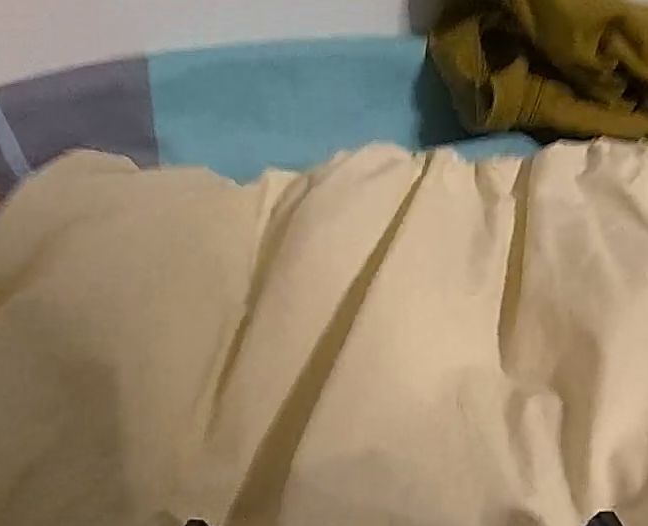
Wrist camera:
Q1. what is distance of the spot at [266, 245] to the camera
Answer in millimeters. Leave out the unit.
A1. 186

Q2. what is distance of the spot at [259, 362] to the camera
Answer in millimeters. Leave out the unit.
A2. 147

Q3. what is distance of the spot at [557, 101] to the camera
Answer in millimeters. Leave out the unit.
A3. 298

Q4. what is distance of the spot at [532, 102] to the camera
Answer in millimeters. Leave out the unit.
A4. 297

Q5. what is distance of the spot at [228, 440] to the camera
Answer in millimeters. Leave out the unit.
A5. 133

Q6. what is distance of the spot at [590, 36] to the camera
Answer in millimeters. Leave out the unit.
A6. 274

